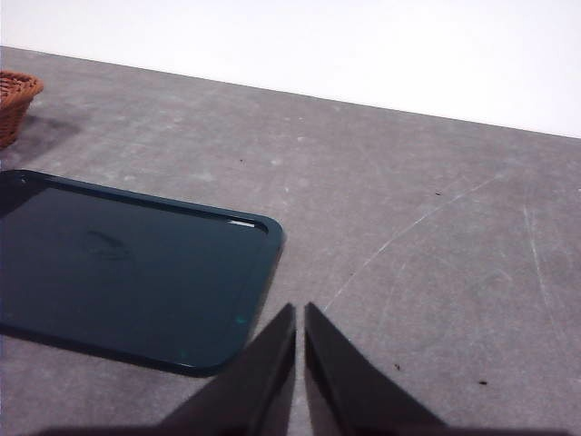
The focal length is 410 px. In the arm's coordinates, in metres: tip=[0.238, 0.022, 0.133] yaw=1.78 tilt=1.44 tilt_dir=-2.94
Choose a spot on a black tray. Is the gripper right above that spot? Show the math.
Black tray: at (119, 263)
Where the gripper would land: below the image
Error right in the image ≈ -0.125 m
Error up in the image ≈ 0.153 m
Image right, in the arm's axes = (cos(yaw), sin(yaw)) = (cos(1.78), sin(1.78)) = (-0.208, 0.978)
Image up, in the arm's axes = (-sin(yaw), cos(yaw)) = (-0.978, -0.208)
Move = error right × image right + error up × image up = -0.125 × (-0.208, 0.978) + 0.153 × (-0.978, -0.208) = (-0.124, -0.154) m
Target = tip + move = (0.238, 0.022) + (-0.124, -0.154) = (0.114, -0.132) m
Distance to move = √((-0.124)² + (-0.154)²) = 0.198 m
Lined up (within 0.02 m)? 0.198 ≥ 0.02, so no
